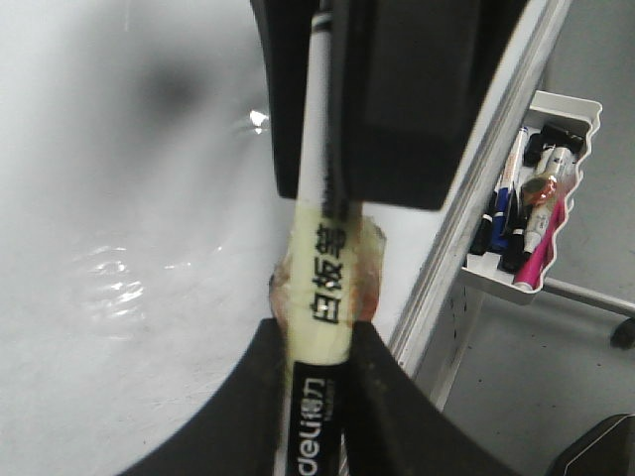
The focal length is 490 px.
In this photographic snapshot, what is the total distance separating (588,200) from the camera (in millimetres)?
1238

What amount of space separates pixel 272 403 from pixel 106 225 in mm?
118

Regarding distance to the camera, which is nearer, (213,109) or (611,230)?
(213,109)

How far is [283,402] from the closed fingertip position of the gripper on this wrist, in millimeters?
26

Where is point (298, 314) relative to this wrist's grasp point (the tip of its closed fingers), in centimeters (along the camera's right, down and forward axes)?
(-0.3, -1.4, -2.1)

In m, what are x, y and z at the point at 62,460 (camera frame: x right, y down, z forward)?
(-0.081, 0.077, 0.156)

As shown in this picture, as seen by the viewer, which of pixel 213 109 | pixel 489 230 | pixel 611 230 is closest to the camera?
pixel 213 109

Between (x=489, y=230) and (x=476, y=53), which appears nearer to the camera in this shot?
(x=476, y=53)

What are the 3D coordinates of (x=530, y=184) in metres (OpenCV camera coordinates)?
(0.187, -0.029, 0.433)

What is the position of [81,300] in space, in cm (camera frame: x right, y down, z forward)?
(-7.9, 2.8, 16.6)

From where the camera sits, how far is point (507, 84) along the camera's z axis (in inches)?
12.06

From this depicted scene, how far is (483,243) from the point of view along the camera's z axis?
43.6cm

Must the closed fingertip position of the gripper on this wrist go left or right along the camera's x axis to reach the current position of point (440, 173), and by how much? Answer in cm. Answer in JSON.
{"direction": "right", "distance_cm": 2.3}

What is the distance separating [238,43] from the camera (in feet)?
0.683

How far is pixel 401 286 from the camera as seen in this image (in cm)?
23.3

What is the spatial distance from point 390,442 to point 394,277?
164 mm

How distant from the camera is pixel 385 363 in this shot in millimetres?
93

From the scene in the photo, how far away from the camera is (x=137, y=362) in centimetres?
17.2

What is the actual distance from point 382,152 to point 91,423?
0.138 metres

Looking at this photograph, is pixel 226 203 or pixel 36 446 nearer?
pixel 36 446

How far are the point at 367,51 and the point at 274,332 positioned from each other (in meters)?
0.059

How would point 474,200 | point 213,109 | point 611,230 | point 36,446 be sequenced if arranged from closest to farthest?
point 36,446 → point 213,109 → point 474,200 → point 611,230

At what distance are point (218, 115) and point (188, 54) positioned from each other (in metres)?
0.027

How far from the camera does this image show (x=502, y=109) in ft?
0.995

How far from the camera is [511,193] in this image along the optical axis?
1.478 feet

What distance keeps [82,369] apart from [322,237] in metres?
0.114

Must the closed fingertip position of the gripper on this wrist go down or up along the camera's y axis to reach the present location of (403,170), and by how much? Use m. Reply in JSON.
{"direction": "up", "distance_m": 0.042}
